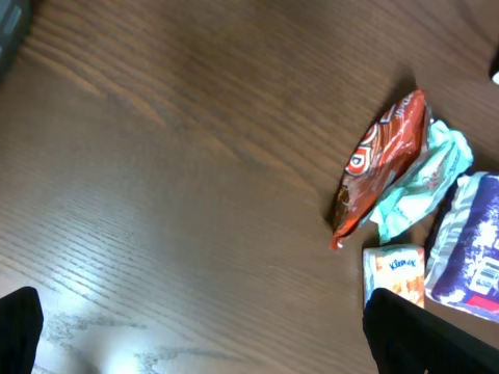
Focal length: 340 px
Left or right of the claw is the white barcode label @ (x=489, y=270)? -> Right
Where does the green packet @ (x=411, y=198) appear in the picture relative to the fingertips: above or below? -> Above
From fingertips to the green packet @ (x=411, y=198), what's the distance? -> 0.281 m
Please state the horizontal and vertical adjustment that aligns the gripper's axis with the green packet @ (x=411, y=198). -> Right by 0.189 m and down by 0.070 m
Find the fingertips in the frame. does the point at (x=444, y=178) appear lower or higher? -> Higher
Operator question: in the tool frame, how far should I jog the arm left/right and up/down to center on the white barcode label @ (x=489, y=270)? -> Right by 0.260 m and down by 0.128 m
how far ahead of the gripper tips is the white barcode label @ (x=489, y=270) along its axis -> 0.168 m
